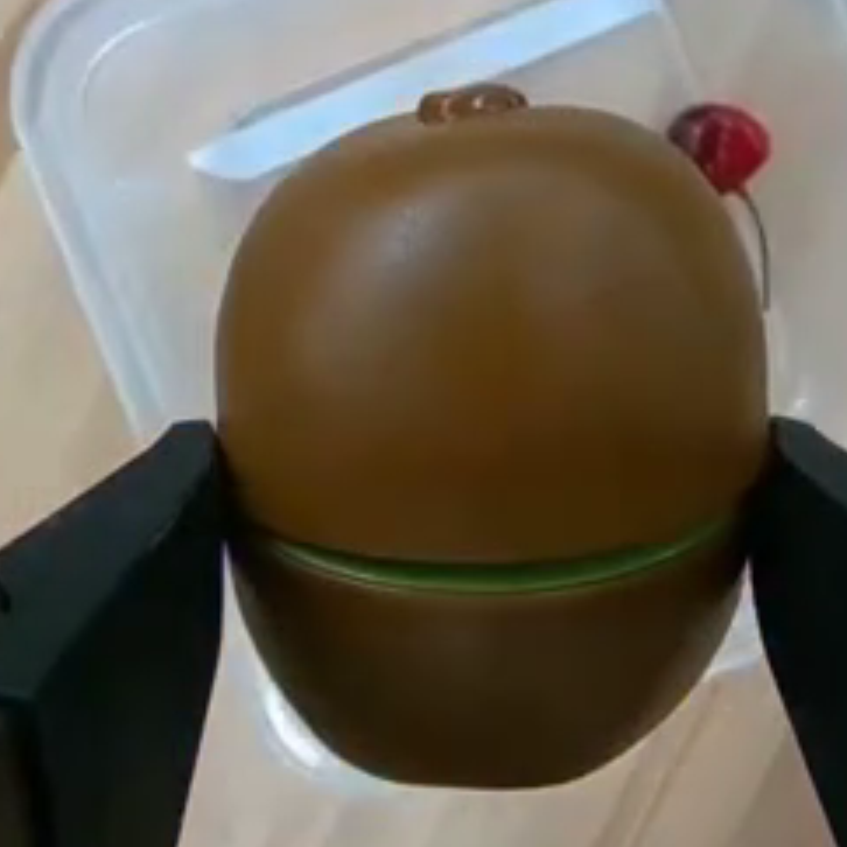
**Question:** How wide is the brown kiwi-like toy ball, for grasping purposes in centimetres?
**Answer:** 4.6 cm

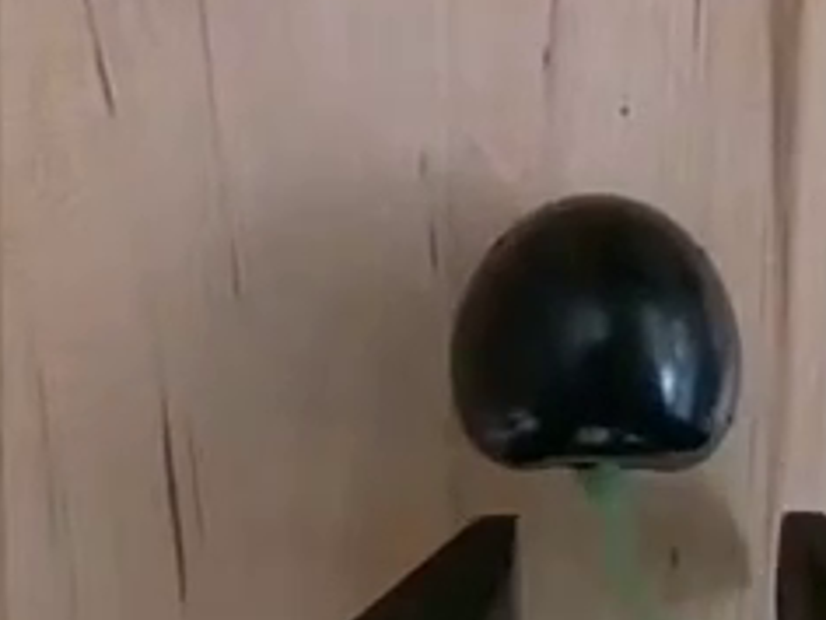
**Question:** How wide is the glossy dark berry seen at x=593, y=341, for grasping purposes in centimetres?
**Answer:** 2.4 cm

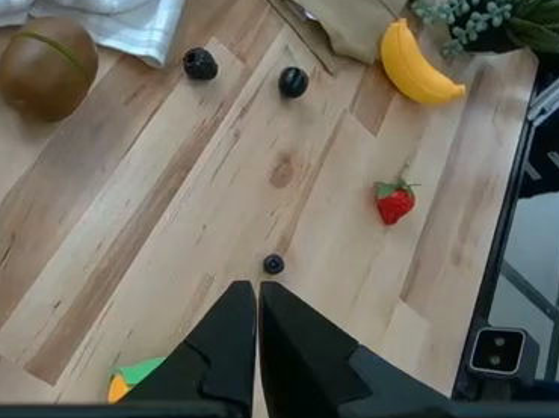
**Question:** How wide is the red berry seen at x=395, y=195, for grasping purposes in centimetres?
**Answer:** 3.3 cm

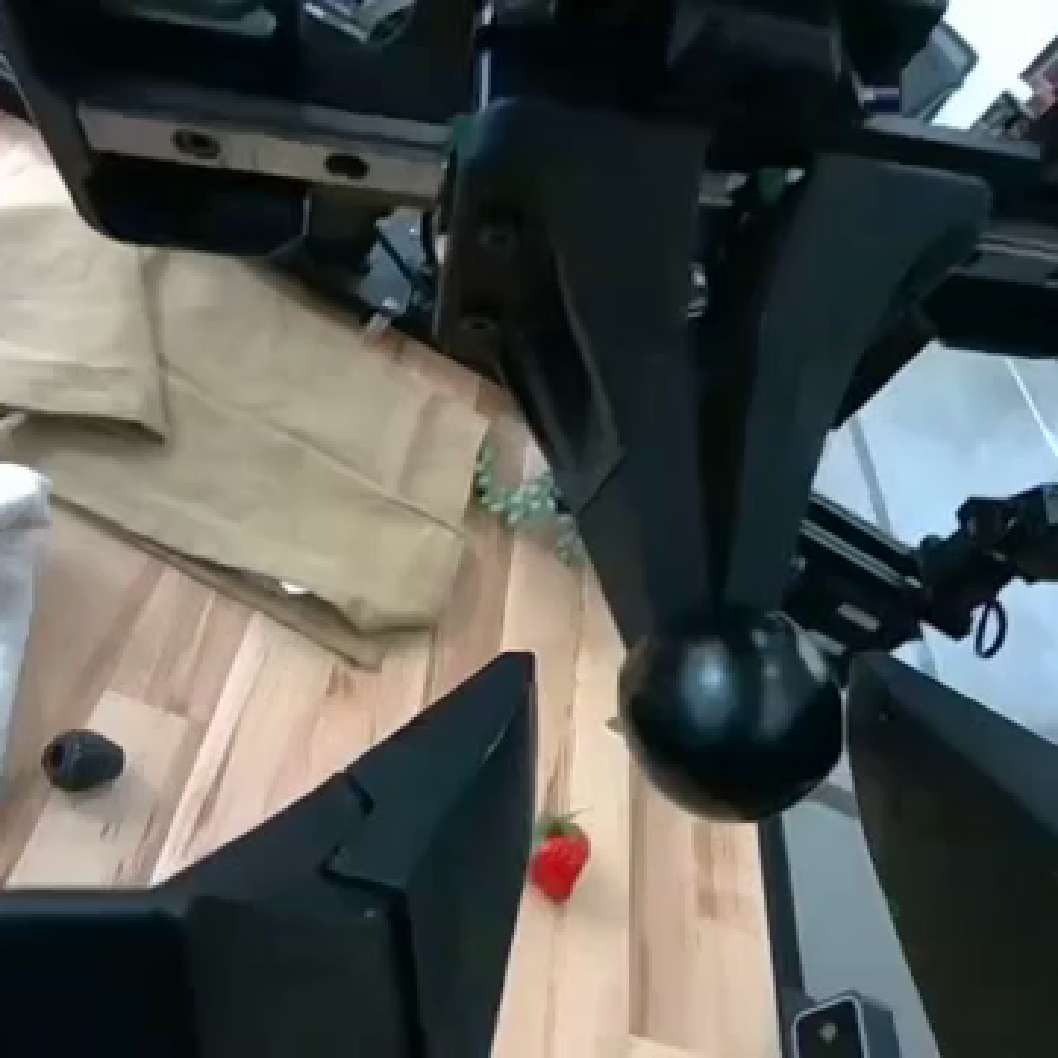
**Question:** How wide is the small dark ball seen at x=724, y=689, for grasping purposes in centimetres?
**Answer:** 2.3 cm

